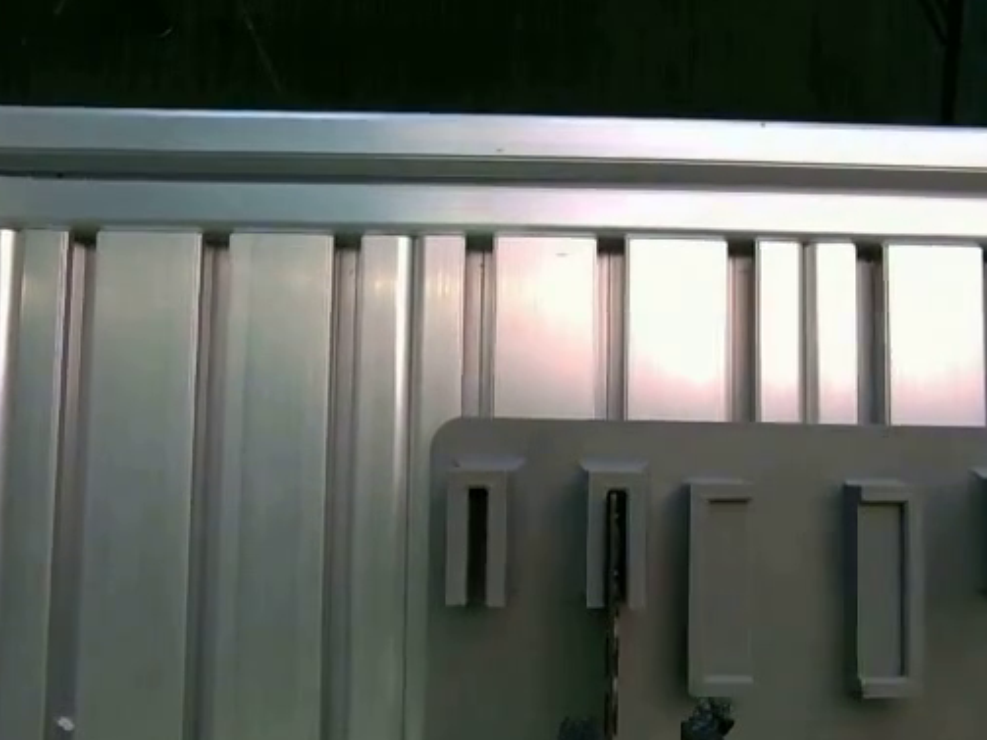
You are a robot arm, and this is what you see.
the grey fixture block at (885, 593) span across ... 20mm
